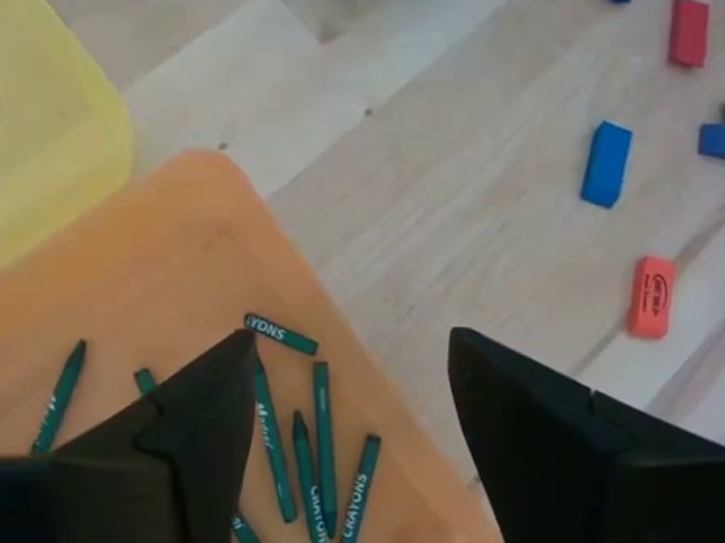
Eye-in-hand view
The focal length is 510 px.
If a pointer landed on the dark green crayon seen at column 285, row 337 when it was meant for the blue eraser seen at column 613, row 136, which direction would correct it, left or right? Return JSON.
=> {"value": "right"}
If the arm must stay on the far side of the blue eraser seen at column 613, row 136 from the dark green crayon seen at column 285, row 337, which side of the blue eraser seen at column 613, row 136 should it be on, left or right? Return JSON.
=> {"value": "right"}
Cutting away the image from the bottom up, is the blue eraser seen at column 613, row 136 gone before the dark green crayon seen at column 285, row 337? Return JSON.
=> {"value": "no"}
